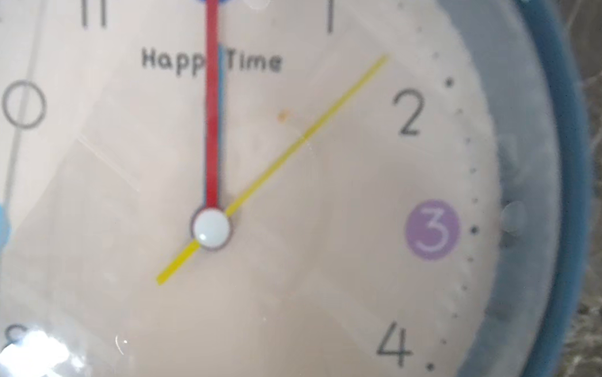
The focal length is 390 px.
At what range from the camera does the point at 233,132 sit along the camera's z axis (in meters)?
0.074

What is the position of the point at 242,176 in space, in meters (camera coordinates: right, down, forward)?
(-0.011, -0.002, 0.073)

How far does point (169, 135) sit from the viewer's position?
70 mm

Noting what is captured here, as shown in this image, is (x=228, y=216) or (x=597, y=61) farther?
(x=597, y=61)

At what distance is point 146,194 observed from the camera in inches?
2.67

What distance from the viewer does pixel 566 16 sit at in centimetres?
12.5

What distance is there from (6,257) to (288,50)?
63mm

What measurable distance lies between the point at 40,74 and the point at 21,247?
0.029m

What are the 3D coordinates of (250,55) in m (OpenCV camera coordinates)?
(-0.010, -0.023, 0.075)

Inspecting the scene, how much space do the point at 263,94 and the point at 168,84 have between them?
0.058ft

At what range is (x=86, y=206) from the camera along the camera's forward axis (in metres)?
0.064

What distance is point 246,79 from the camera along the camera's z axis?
7.5cm

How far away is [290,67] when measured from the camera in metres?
0.078

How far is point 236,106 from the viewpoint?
0.243ft

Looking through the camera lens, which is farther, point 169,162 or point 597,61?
point 597,61

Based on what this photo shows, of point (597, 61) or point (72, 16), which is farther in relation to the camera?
point (597, 61)

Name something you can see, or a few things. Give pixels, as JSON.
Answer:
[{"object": "dark blue round alarm clock", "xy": [210, 226]}]
